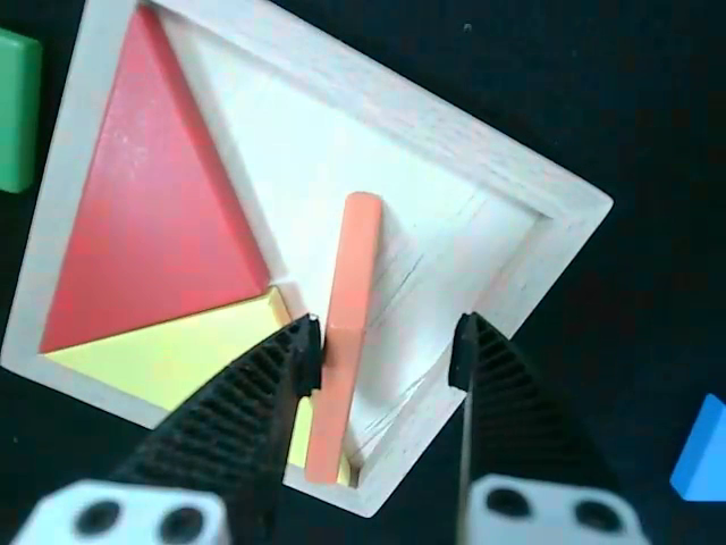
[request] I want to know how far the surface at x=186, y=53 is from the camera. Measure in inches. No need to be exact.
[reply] About 4 in.
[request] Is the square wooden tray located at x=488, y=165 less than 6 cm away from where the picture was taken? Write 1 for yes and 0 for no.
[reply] 0
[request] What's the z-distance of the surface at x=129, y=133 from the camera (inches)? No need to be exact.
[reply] About 5 in.
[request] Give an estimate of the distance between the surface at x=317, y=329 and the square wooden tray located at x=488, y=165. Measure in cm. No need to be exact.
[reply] About 6 cm.
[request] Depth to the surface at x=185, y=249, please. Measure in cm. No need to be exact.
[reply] About 13 cm.
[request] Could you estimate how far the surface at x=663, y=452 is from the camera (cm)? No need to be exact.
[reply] About 16 cm.
